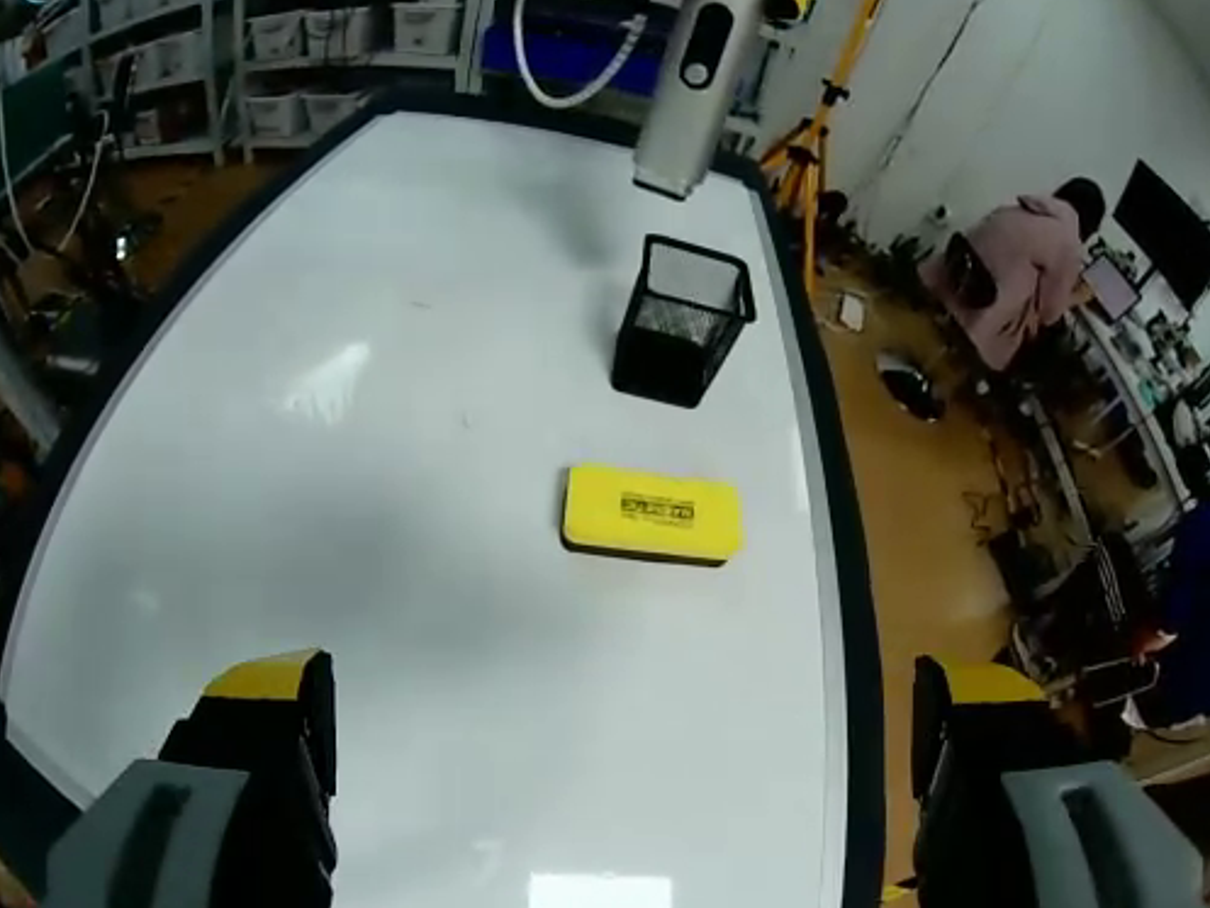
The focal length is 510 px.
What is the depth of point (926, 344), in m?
2.145
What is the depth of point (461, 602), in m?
0.269
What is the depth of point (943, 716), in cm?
6.3
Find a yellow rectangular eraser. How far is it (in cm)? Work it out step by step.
Location: (619, 512)
Opposite edges: (566, 505), (740, 528)
Span in the image = √((740 - 566)² + (528 - 505)²) = 176 px
Real span ≈ 10.7 cm
Distance = focal length × real span / span in the image = 510 × 10.7 / 176 = 31.0 cm
